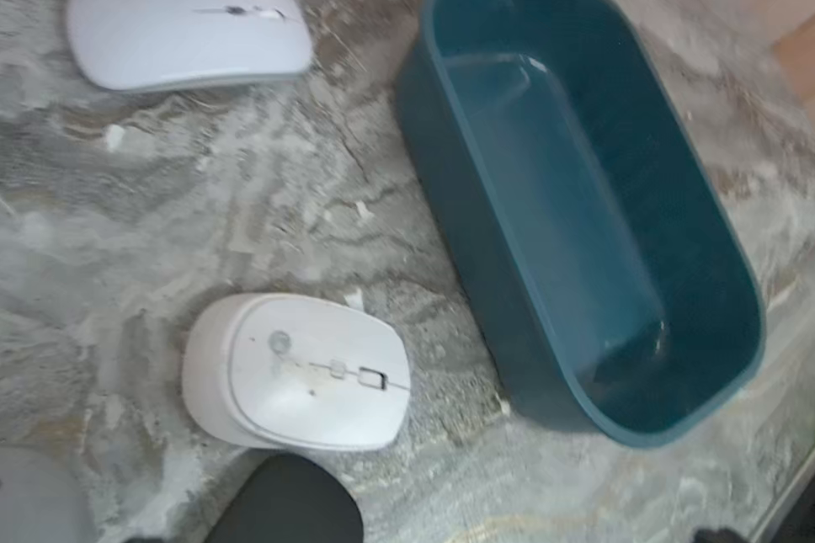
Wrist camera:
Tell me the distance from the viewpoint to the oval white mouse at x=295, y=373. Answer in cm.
22.5 cm
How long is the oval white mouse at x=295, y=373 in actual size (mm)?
95 mm
